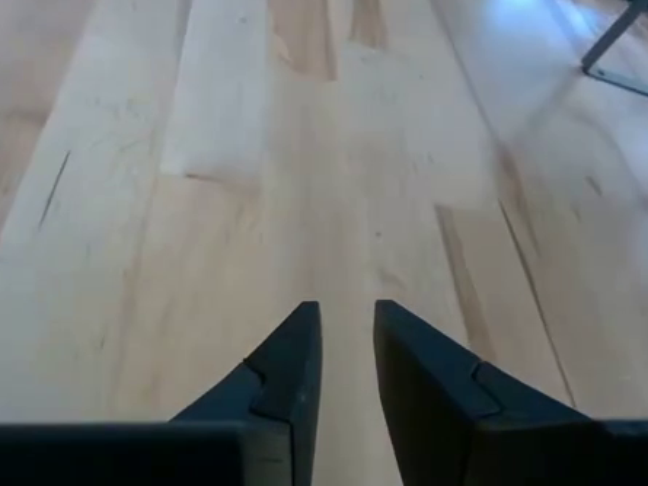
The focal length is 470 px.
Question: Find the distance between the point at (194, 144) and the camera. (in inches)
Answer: 8.2

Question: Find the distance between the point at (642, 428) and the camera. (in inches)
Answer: 1.4

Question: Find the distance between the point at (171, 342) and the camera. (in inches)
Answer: 6.1

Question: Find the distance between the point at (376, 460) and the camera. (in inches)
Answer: 6.1

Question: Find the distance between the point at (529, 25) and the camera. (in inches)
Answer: 16.8

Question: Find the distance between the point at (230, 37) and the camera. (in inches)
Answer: 10.4

